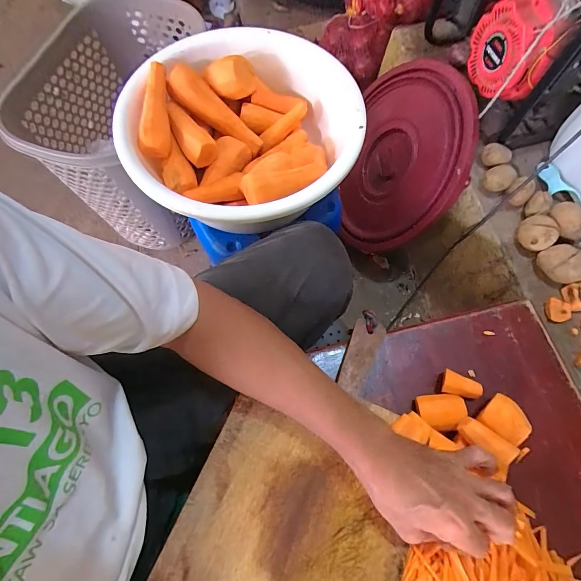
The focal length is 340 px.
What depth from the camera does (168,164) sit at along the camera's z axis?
0.538 m

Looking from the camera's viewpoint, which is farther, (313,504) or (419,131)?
(419,131)

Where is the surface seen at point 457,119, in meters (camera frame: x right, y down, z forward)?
(0.347, -0.357, 0.710)

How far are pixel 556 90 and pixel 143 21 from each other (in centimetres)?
89.1

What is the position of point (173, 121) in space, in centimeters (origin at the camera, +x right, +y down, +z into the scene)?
(-17.9, -25.9, 52.2)

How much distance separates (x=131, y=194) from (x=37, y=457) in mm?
582

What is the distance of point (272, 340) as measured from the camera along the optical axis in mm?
357

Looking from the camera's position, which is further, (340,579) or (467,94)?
(467,94)

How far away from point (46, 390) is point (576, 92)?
943 mm

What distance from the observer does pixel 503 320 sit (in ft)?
1.556

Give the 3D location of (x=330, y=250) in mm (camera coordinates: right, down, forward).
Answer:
(48, -48, 411)

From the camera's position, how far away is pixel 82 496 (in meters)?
0.290

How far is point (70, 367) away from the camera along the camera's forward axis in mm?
261

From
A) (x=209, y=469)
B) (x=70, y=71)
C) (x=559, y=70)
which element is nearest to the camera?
(x=209, y=469)

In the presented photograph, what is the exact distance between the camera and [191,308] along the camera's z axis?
1.056ft

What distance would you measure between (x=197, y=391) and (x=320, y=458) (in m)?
0.161

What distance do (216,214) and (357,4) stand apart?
100.6 centimetres

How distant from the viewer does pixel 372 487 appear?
12.87 inches

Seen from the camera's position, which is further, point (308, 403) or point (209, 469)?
point (209, 469)

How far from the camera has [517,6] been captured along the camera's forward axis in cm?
60.9

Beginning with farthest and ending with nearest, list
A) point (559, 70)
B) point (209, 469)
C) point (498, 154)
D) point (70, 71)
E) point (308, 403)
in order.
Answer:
point (70, 71), point (498, 154), point (559, 70), point (209, 469), point (308, 403)

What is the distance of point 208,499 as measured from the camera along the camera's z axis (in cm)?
36.9

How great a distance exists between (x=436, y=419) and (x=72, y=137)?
0.968 meters
